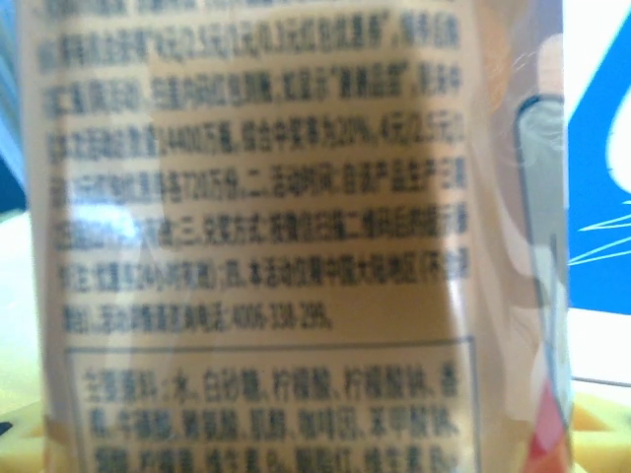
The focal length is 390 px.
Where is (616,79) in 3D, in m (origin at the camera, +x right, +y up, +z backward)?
(0.185, 0.097, -0.237)

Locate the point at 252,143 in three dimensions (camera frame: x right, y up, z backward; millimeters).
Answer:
(-9, 13, -55)

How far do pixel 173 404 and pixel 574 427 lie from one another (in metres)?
0.063

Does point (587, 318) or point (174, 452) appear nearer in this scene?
point (174, 452)

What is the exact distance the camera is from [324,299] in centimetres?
5.5

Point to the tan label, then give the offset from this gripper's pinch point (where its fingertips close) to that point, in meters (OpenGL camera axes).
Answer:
[267, 236], offset (-0.008, 0.035, 0.038)

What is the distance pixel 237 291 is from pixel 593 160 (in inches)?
12.26

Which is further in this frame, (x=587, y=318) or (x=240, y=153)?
(x=587, y=318)

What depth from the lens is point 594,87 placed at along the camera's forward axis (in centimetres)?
24.1

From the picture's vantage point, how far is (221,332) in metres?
0.056

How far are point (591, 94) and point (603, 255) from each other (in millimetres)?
163

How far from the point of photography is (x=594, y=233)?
1.059ft

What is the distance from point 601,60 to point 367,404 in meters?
0.273

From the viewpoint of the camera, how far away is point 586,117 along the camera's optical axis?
0.256m

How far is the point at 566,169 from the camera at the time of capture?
0.933ft

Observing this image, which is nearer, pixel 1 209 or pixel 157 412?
pixel 157 412

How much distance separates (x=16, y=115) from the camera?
28.4 cm

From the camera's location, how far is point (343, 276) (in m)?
0.055
